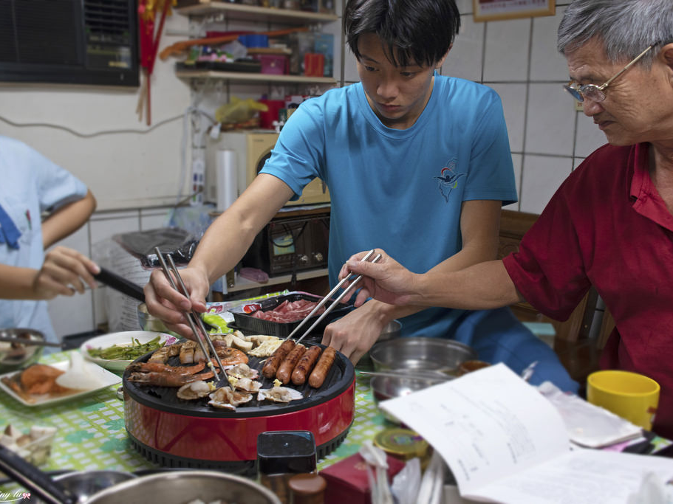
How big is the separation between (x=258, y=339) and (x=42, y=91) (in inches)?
23.5

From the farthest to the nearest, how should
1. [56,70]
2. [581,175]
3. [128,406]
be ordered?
1. [581,175]
2. [128,406]
3. [56,70]

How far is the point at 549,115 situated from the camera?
1126 millimetres

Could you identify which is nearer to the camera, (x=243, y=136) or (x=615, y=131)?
(x=615, y=131)

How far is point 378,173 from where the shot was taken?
3.89 ft

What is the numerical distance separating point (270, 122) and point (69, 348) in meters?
0.80

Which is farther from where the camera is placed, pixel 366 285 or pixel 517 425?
pixel 366 285

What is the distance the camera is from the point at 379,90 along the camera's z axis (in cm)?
116

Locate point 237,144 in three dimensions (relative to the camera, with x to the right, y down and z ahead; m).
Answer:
(-0.20, -0.22, 1.30)

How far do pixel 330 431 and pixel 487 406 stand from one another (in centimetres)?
27

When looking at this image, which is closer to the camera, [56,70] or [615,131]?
[56,70]

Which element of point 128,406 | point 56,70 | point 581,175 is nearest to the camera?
point 56,70

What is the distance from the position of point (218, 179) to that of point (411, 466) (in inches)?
27.7

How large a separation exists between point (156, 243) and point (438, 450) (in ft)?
1.58

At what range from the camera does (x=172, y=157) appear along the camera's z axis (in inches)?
39.8

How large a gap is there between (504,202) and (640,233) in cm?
24

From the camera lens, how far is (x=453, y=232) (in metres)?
1.20

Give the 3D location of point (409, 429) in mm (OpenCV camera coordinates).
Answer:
(91, 220, 785)

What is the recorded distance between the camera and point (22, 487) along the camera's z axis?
0.77 metres

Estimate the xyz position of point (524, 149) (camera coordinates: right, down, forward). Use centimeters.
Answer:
(34, -19, 116)

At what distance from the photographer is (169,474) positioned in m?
0.77

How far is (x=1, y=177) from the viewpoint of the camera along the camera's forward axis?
0.67 m

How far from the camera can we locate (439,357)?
2.95 ft
